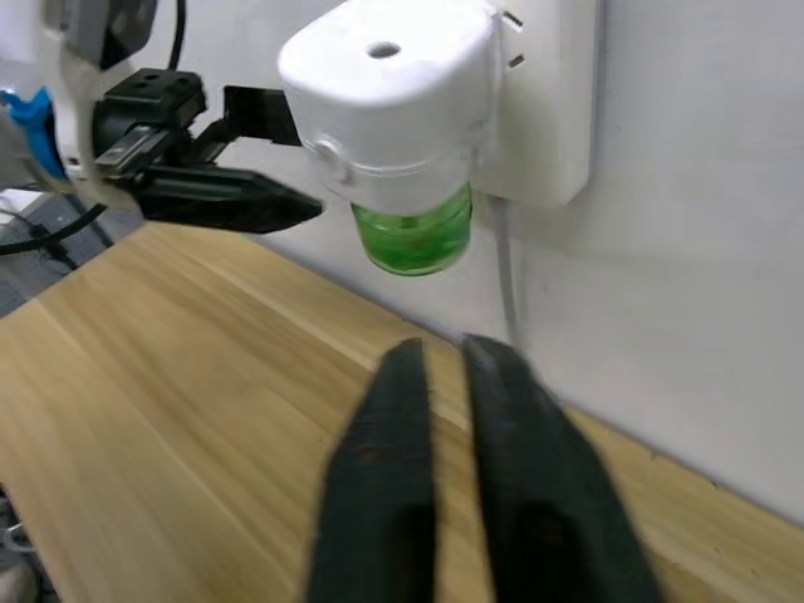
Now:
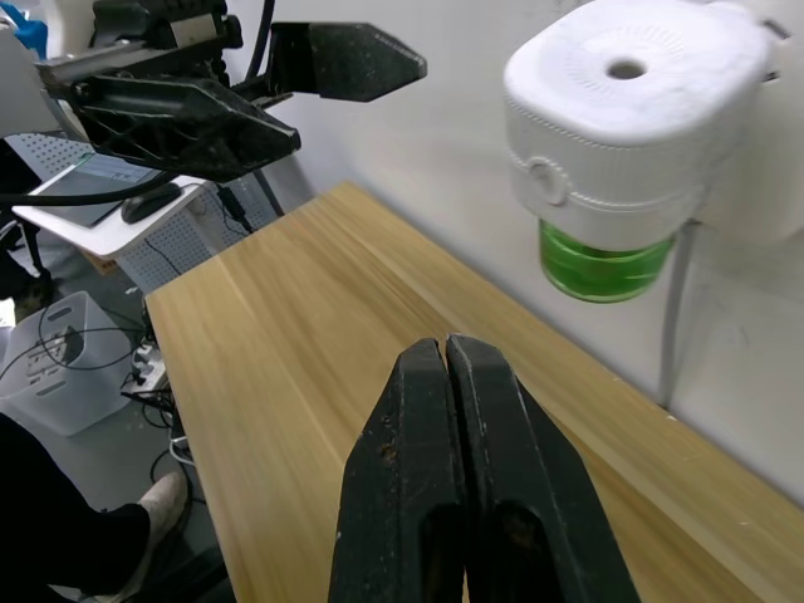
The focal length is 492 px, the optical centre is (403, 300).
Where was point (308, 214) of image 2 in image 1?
[140, 242]
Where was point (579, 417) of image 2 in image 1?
[433, 394]
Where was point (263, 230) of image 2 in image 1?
[88, 265]
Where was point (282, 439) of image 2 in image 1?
[135, 482]
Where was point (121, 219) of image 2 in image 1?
out of view
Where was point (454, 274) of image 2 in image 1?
[301, 281]
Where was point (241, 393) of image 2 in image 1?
[82, 444]
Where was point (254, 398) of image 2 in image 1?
[98, 446]
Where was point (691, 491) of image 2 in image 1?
hidden
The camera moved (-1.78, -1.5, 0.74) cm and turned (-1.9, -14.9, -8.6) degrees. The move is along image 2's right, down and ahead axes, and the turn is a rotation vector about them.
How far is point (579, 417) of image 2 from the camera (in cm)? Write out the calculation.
Same point in image 1: (433, 394)
Lens distortion: small
Without the rotation = (433, 394) rotated by (1.9, 14.9, 8.6) degrees = (551, 395)
Disparity in x = 551 − 579 = -28 px
Pixels from centre = 551 − 403 = 148 px
Depth = (focal length × move right − pixels from centre × move ahead) / disparity = (492 × (-1.78) − 148 × 0.74) / (-28) = (-875.76 − 109.52) / (-28) = -985.28 / (-28) = 35.2 cm
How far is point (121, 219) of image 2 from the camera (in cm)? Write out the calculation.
Same point in image 1: out of view, so can't triangulate
Depth by eye ≈ 81.5 cm
